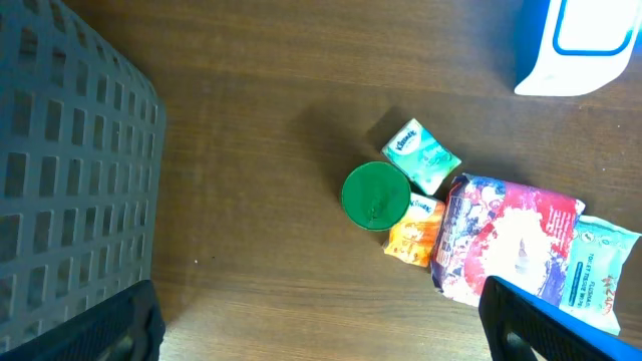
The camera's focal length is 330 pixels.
How far away does the teal packet at column 413, row 150 sit from the point where this was shot? Answer in a sentence. Answer: The camera is separated from the teal packet at column 413, row 150 by 0.360 m.
What's the depth to the green lid at column 375, row 194? Answer in a sentence. Answer: The depth of the green lid at column 375, row 194 is 0.310 m.
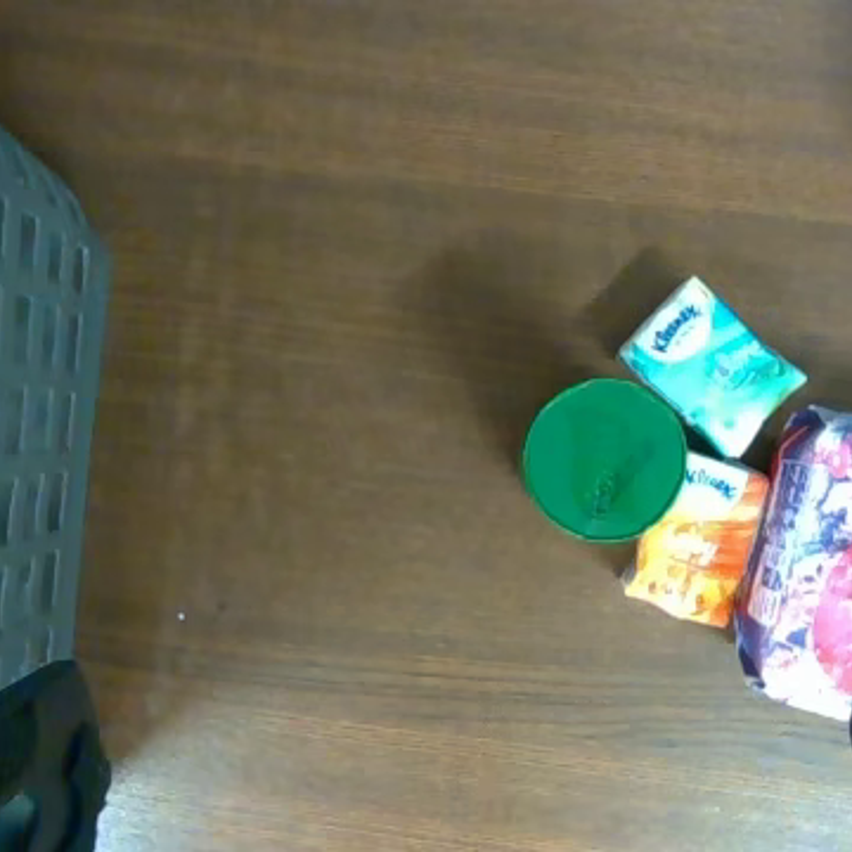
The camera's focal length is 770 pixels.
How far away does the green lid at column 607, row 450 sit from the point where this was shot? Answer in a sentence. Answer: The camera is separated from the green lid at column 607, row 450 by 0.310 m.
